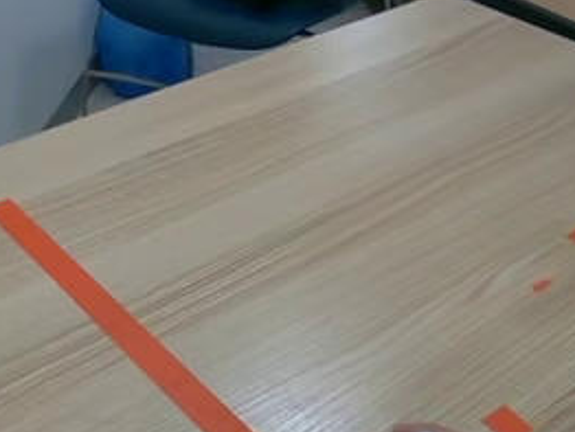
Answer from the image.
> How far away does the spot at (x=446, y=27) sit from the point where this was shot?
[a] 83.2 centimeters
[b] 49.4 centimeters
a
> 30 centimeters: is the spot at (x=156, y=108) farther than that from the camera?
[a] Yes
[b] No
a
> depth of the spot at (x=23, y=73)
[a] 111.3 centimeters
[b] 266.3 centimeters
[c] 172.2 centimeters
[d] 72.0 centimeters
c
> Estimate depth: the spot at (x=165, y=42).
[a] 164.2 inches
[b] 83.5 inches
b
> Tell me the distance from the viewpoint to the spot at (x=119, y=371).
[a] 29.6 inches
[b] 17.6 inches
b
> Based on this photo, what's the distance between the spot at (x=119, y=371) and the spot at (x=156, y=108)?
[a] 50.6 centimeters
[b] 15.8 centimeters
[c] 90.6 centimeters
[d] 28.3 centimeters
d
